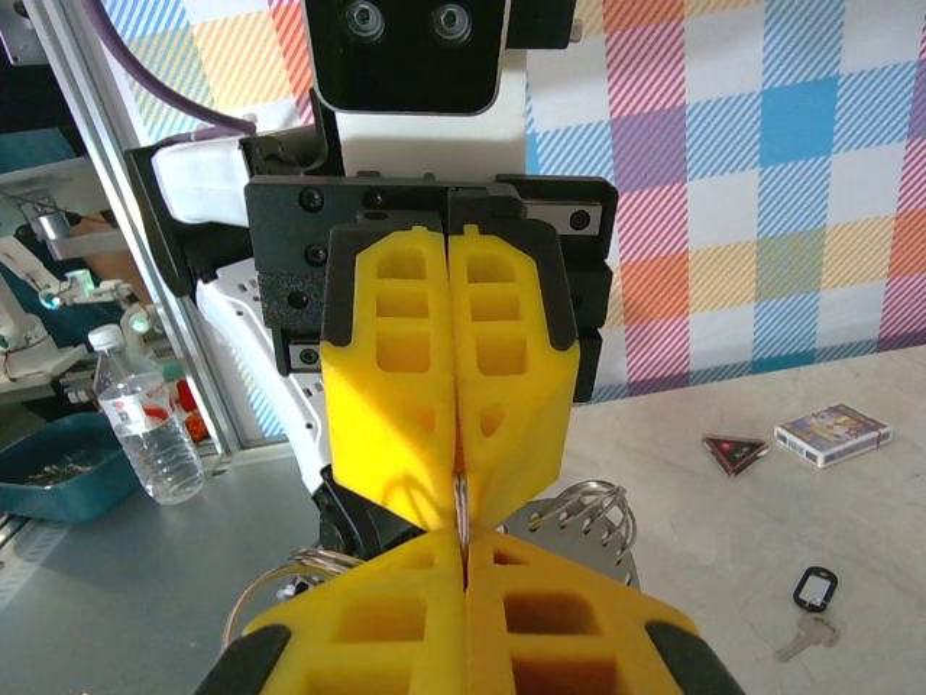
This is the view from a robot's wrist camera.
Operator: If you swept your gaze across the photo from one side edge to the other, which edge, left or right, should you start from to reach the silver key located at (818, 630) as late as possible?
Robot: Left
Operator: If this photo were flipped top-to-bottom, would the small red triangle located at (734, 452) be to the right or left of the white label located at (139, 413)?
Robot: Right
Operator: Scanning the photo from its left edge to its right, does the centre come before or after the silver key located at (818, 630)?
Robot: Before
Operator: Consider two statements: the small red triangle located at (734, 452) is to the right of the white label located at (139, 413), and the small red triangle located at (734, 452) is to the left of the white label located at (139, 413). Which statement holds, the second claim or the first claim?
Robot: The first claim
